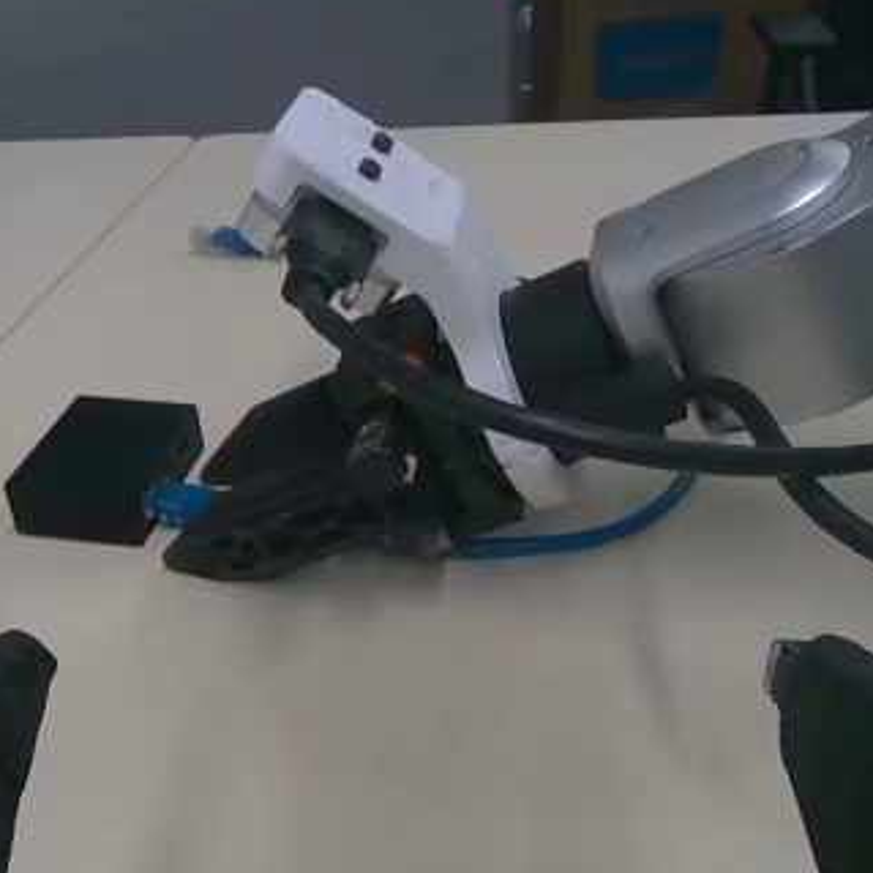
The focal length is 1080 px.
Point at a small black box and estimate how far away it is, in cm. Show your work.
Position in the image: (110, 448)
Edges: (22, 461), (180, 477)
Size in pixels = sqrt((180 - 22)^2 + (477 - 461)^2) = 159 px
Actual size ≈ 5.4 cm
Distance from the camera = focal length * actual size / size in pixels = 1080 * 5.4 / 159 = 36.7 cm
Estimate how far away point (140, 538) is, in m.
0.337
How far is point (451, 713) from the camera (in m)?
0.272
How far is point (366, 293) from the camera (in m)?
0.258
